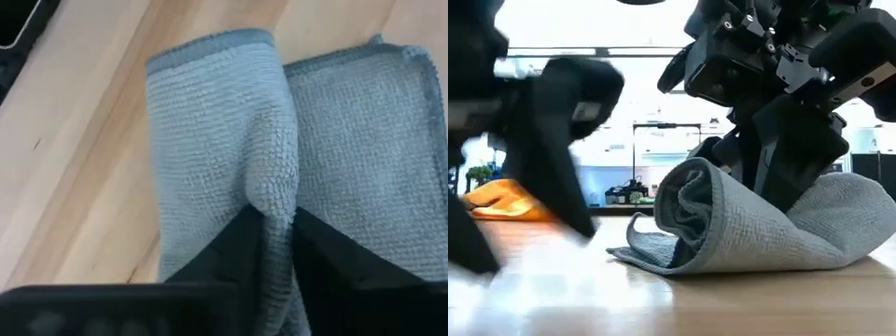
> Please give the horizontal and the vertical move that line up the jaws with the grey towel at (346, 160).
(A) 2.5 centimeters to the right; 1.9 centimeters up
(B) 2.5 centimeters to the left; 1.9 centimeters up
A
> How far forward must the end effector still travel before its fingertips draw level with the grey towel at (346, 160), in cm?
1.2 centimeters.
